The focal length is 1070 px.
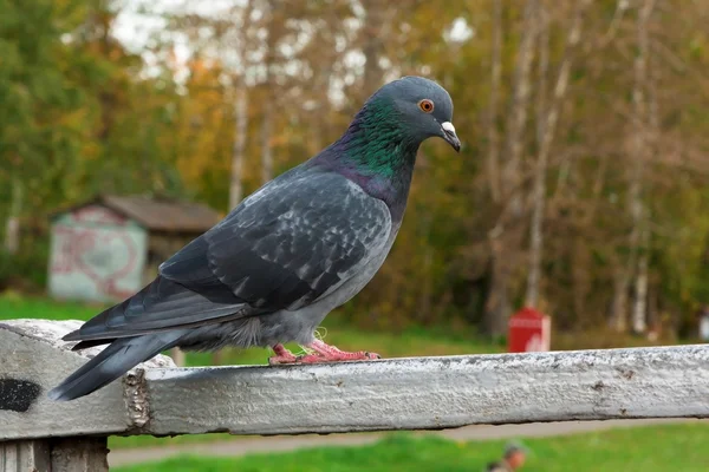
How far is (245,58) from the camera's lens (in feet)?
69.5

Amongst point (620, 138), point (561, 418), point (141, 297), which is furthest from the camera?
point (620, 138)

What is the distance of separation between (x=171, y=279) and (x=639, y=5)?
909 inches

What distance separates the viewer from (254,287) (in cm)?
270

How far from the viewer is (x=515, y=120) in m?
24.8

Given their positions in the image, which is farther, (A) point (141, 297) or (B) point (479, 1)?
(B) point (479, 1)

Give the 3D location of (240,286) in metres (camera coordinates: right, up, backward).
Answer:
(-0.29, -0.13, -2.70)

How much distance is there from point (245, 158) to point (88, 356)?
25.9m

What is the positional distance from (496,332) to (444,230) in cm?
428

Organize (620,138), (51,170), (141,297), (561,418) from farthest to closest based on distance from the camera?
(51,170), (620,138), (141,297), (561,418)

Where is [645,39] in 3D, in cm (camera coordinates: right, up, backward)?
(627, 423, -2294)

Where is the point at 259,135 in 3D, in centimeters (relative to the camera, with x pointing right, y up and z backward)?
(-234, 249, -2625)

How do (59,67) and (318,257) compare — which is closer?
(318,257)

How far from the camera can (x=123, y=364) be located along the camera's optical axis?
226 cm

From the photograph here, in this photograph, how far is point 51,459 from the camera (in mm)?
2348

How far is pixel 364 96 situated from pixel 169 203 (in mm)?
11574

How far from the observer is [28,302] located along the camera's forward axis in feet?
90.9

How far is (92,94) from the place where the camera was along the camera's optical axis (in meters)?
33.3

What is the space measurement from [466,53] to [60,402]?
26.7 m

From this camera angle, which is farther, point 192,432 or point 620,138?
point 620,138

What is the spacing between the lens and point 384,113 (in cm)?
309

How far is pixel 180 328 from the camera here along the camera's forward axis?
8.30ft

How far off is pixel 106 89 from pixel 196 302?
34050 millimetres
